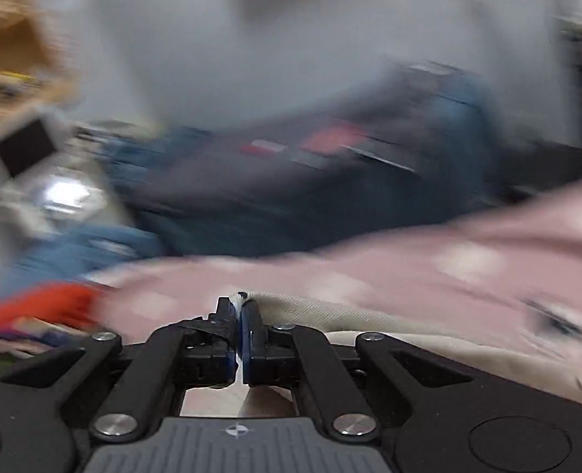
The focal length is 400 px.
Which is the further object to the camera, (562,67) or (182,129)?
(182,129)

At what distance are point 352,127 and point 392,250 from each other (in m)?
0.51

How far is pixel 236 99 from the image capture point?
83.65 inches

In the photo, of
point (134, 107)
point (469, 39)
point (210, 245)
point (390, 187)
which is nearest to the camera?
point (390, 187)

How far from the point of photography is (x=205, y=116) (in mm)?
2356

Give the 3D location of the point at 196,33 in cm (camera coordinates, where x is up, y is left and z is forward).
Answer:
(111.7, 50.2, 198.4)

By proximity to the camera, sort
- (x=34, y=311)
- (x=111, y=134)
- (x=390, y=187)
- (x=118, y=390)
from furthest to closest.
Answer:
(x=111, y=134), (x=390, y=187), (x=34, y=311), (x=118, y=390)

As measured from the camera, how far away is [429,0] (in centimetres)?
122.7

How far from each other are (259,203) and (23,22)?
1.34 meters

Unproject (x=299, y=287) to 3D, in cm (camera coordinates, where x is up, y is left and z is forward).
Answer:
(-8.1, -1.4, 64.2)

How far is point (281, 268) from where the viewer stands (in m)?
0.71

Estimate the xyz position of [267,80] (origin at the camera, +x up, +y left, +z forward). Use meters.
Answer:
(0.781, 0.106, 1.924)

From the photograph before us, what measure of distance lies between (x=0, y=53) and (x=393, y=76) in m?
1.65

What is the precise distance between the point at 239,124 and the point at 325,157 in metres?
1.33

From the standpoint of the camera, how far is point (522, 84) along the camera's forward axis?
121.3 cm

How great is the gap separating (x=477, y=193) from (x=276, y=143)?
745 mm

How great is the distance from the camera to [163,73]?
2363mm

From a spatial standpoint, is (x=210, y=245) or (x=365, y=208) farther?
(x=210, y=245)

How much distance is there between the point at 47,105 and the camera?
1383 mm

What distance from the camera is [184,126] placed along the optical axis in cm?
248.1

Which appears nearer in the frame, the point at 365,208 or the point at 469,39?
the point at 365,208

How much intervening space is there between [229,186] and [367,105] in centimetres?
55.7

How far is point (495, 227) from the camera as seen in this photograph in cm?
49.2
